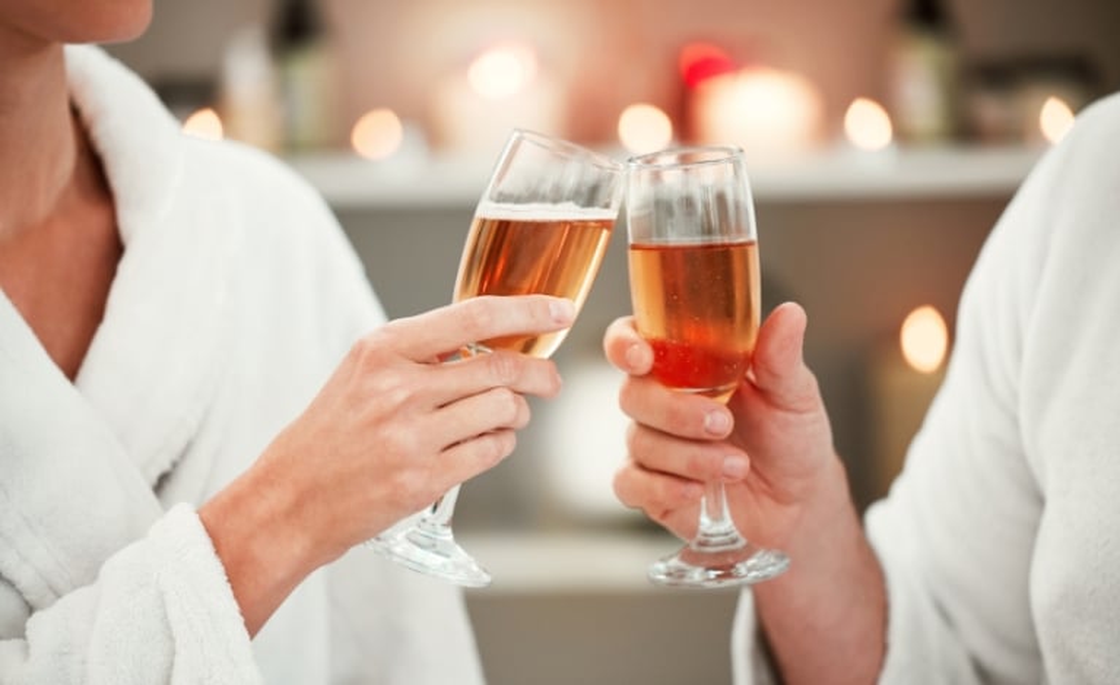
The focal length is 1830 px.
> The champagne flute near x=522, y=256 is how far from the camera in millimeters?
767 mm
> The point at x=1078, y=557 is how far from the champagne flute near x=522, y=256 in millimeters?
276 mm
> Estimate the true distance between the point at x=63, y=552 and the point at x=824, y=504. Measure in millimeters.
343 mm
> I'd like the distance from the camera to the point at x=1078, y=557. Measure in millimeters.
796 mm
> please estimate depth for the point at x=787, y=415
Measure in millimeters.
816 mm
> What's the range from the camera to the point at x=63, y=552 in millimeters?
801 mm
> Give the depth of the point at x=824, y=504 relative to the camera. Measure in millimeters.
843 mm
